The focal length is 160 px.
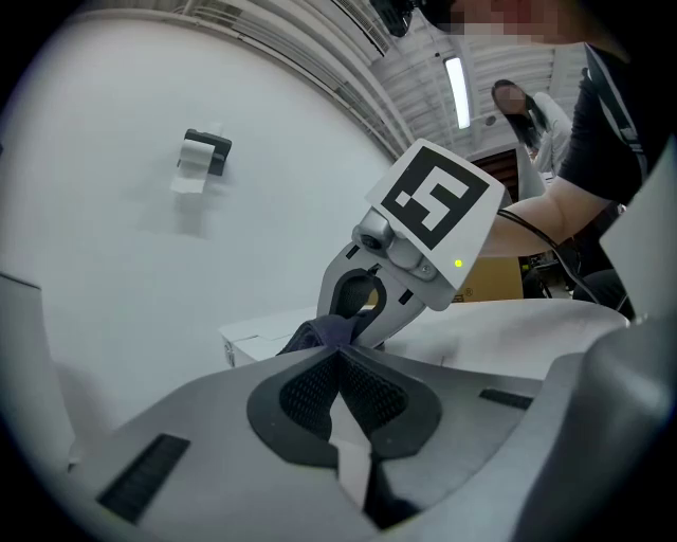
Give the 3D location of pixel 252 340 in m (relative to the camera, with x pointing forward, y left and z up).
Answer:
(0.227, 0.139, -0.115)

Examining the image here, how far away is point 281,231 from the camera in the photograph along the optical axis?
0.638 m

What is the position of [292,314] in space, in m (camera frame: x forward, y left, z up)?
(0.429, 0.130, -0.128)

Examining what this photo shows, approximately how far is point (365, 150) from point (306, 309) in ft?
5.686

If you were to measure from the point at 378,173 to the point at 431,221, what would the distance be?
185.5 centimetres

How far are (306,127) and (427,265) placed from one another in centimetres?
121.4

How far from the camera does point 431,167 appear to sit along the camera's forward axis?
0.082m

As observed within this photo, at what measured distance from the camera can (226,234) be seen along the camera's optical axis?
18.58 inches

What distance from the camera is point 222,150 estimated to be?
0.405m

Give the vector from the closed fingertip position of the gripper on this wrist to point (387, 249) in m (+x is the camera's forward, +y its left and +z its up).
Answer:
(0.011, -0.030, 0.069)

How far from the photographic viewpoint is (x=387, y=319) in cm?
12.7

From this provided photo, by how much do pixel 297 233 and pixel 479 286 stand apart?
810 millimetres

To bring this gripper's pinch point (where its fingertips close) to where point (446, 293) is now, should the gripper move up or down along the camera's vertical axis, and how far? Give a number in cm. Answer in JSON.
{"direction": "up", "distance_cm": 3.5}

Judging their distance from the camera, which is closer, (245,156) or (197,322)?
(197,322)

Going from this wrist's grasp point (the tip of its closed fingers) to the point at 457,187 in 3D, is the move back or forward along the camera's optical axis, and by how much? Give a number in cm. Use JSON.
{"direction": "back", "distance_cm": 3.6}

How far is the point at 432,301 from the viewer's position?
0.358 feet

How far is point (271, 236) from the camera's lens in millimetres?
600

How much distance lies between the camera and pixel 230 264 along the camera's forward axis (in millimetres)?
472

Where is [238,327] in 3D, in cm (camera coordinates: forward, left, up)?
(30.1, 21.7, -12.6)

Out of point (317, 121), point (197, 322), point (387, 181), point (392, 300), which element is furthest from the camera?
point (317, 121)

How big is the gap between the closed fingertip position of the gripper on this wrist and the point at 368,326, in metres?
0.030

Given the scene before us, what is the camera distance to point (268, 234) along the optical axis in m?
0.589

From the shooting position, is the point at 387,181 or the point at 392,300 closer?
the point at 387,181

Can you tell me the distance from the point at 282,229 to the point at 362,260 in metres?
0.581

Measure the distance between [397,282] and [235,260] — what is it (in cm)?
53.7

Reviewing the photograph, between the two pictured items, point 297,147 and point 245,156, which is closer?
point 245,156

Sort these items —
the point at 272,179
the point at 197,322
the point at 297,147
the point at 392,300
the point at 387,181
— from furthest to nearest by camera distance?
the point at 297,147 → the point at 272,179 → the point at 197,322 → the point at 392,300 → the point at 387,181
